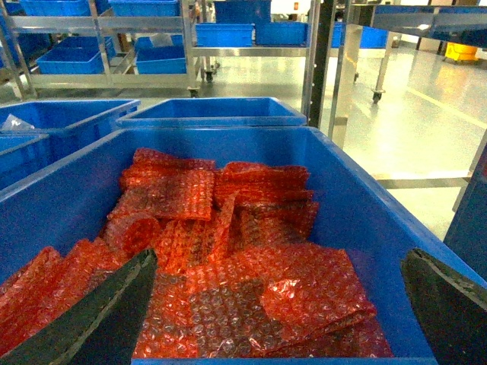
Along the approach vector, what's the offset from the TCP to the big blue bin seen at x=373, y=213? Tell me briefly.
14.4cm along the approach axis.

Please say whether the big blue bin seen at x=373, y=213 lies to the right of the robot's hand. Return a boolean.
true

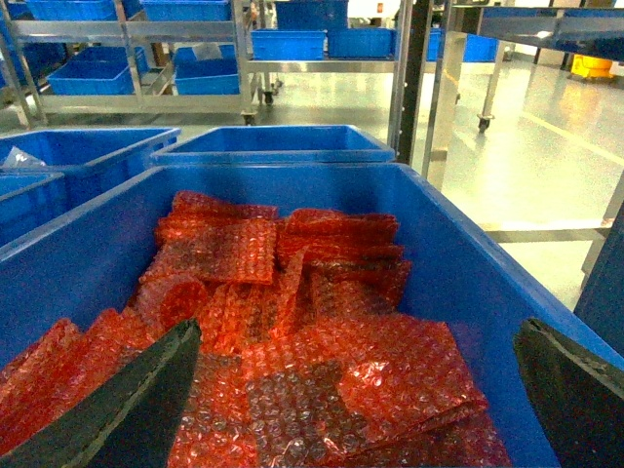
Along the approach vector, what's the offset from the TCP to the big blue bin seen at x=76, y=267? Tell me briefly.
19.1cm along the approach axis.

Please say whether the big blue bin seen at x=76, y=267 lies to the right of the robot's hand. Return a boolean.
false

